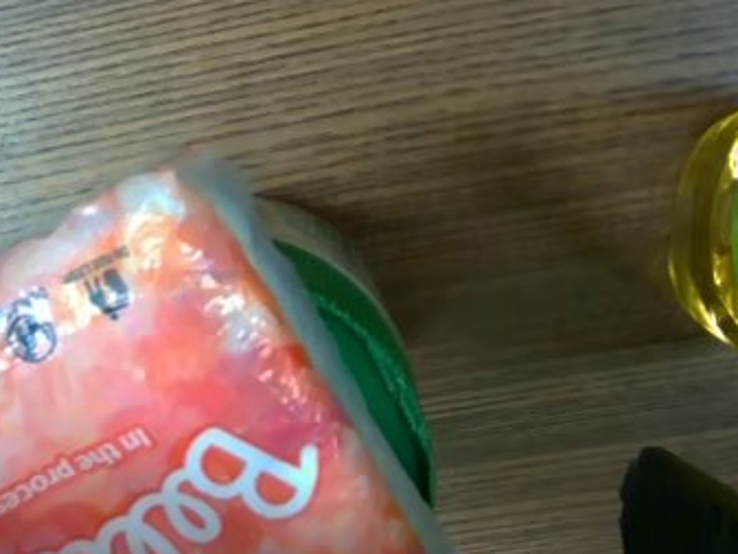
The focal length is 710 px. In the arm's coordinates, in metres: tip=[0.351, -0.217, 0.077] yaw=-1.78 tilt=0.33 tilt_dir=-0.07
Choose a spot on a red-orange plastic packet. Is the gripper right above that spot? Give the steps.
Red-orange plastic packet: pixel (82, 449)
Going straight down, the gripper lands at: (279, 492)
Error right in the picture: about -0.018 m
Error up in the picture: about 0.017 m
Picture right, in the arm's axes = (cos(yaw), sin(yaw)) = (cos(-1.78), sin(-1.78)) = (-0.208, -0.978)
Picture up, in the arm's axes = (-sin(yaw), cos(yaw)) = (0.978, -0.208)
Move = error right * picture right + error up * picture up = -0.018 * (-0.208, -0.978) + 0.017 * (0.978, -0.208) = (0.020, 0.014) m
Target = tip + move = (0.351, -0.217) + (0.020, 0.014) = (0.371, -0.203) m
Length of the move = sqrt(0.020^2 + 0.014^2) = 0.024 m
Lined up (within 0.02 m)? 0.024 >= 0.02, so no
